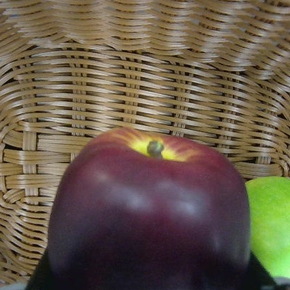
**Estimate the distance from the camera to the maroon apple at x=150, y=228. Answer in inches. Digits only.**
4.6

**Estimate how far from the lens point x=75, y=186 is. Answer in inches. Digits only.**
5.0

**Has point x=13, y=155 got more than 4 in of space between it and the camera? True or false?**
True

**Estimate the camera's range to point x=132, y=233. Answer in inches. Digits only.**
4.6

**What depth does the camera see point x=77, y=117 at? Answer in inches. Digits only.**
8.4

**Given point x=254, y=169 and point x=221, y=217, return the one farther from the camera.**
point x=254, y=169

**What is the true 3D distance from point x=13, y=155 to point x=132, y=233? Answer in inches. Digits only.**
5.1

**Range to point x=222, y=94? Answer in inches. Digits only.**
9.1

